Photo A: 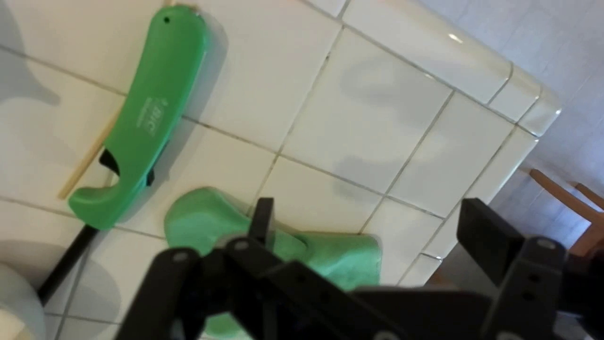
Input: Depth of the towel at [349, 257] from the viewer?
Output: Roughly 0.33 metres
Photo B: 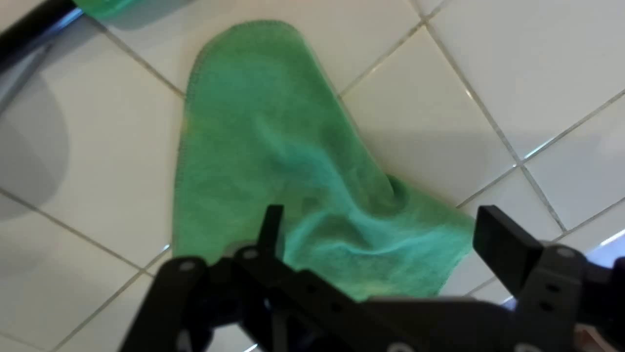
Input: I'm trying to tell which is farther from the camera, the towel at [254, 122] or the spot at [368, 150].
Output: The spot at [368, 150]
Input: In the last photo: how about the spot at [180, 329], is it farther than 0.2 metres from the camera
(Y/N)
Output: N
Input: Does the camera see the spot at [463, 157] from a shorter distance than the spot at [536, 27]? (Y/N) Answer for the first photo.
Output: Y
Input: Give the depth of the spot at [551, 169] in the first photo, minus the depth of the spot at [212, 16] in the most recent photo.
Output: 1.50 metres
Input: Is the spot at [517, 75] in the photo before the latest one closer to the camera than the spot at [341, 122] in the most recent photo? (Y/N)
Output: N
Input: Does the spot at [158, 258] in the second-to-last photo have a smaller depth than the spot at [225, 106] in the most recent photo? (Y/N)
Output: Y
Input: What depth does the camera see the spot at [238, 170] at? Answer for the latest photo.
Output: Roughly 0.19 metres
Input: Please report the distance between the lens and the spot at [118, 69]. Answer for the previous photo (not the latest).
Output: Roughly 0.23 metres
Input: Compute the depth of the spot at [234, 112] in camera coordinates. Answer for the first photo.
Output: Roughly 0.26 metres
